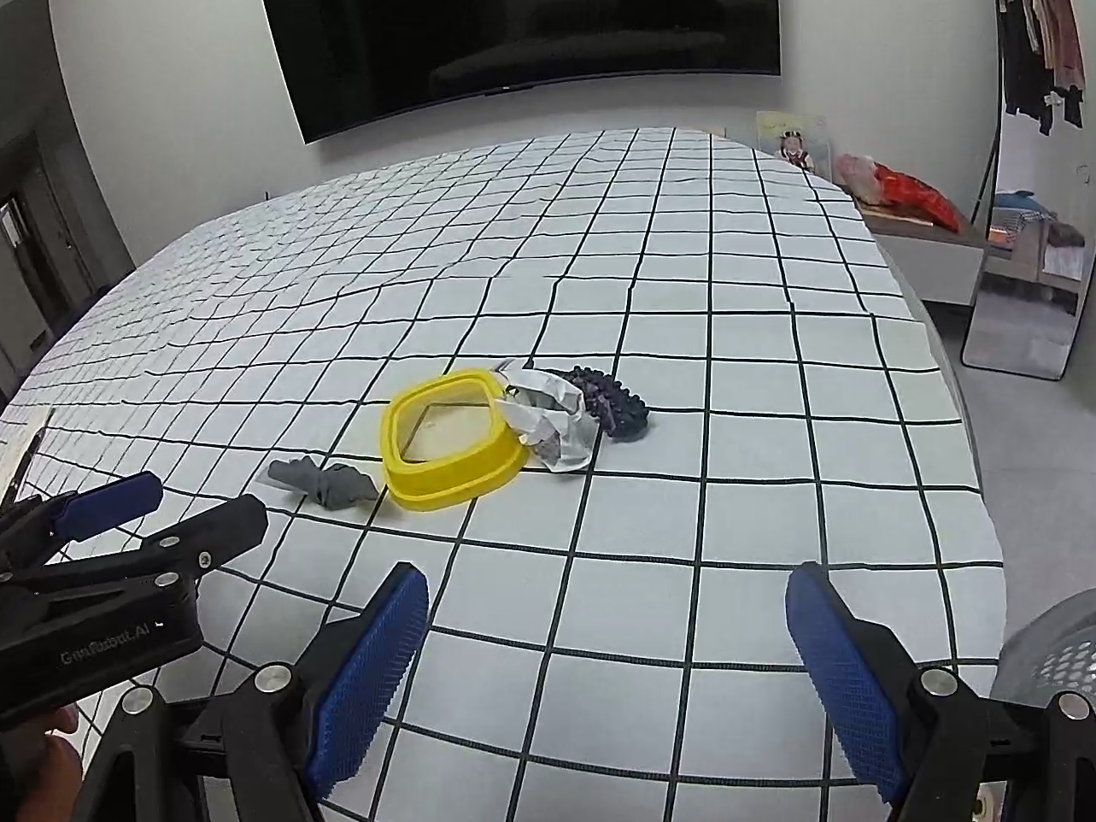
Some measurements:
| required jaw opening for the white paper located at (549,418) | 3.0 cm |
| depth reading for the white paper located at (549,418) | 20.5 cm |
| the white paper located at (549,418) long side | 5.2 cm |
